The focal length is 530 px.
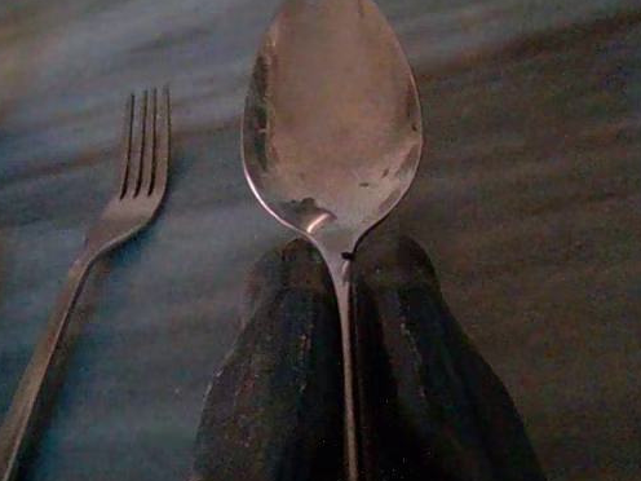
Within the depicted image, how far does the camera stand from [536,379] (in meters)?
0.108

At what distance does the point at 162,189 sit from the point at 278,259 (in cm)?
10.3

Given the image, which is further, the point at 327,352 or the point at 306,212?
the point at 306,212

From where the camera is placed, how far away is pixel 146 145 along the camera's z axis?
0.197 meters

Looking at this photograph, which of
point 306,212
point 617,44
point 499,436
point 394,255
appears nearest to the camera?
point 499,436

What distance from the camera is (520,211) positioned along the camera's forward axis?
0.134 meters

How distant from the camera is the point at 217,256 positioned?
15.7 cm

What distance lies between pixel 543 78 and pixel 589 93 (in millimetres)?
16

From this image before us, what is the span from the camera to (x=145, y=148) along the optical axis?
196mm

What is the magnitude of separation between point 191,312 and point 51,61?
236 millimetres

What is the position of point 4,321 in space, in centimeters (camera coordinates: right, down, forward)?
(-10.2, 2.6, 16.4)

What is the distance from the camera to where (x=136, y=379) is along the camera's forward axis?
5.42 inches

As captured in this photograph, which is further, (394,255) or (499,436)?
(394,255)

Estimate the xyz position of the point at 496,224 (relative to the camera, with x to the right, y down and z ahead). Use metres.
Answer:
(0.044, -0.004, 0.134)

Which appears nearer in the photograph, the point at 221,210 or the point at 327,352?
the point at 327,352

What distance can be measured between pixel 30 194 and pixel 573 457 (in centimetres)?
20.8

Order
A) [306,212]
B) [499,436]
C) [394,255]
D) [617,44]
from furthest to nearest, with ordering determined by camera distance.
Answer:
[617,44], [306,212], [394,255], [499,436]

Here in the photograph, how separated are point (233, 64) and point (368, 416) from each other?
0.192 metres

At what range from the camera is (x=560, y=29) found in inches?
6.91

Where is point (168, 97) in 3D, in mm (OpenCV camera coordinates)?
(-65, -61, 221)

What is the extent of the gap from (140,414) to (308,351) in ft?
0.276

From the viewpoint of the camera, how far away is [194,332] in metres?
0.143

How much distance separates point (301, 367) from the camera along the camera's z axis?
0.064m
